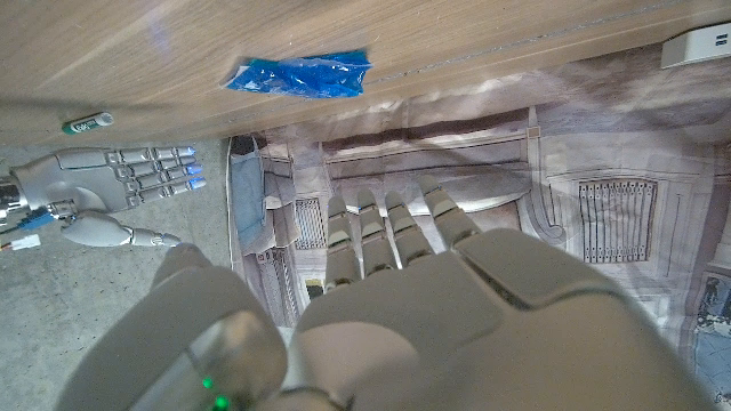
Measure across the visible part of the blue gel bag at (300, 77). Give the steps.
True span: about 19.7 cm
Edge pixels: (224, 84), (366, 72)
Apparent span = sqrt((366 - 224)^2 + (84 - 72)^2) = 143 px
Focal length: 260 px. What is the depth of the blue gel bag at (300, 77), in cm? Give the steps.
Distance = focal length * true span / apparent span = 260 * 19.7 / 143 = 35.8 cm
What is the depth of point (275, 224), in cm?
108.0
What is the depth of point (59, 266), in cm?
68.1
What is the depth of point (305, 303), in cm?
110.3
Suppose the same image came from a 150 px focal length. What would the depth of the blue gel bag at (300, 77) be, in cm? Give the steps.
Distance = focal length * true span / apparent span = 150 * 19.7 / 143 = 20.7 cm
